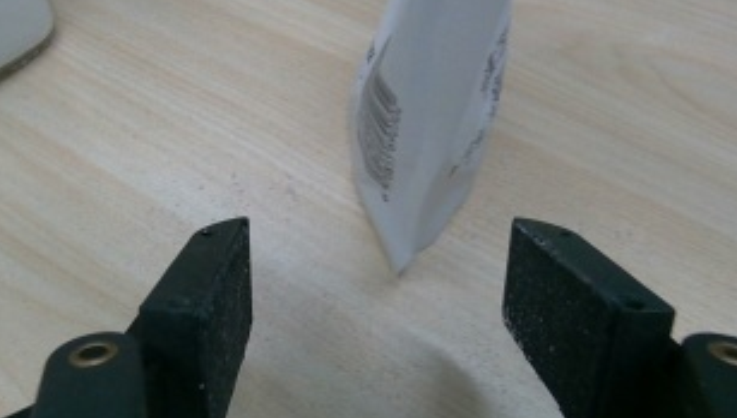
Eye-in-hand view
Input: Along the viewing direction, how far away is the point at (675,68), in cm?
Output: 19.7 cm.
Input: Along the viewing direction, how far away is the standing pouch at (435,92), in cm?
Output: 10.4 cm.
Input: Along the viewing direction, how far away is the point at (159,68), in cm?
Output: 16.8 cm.
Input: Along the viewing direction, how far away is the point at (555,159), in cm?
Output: 16.3 cm.
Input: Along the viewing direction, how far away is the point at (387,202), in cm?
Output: 13.0 cm.
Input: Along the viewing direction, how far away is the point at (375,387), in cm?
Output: 11.5 cm.
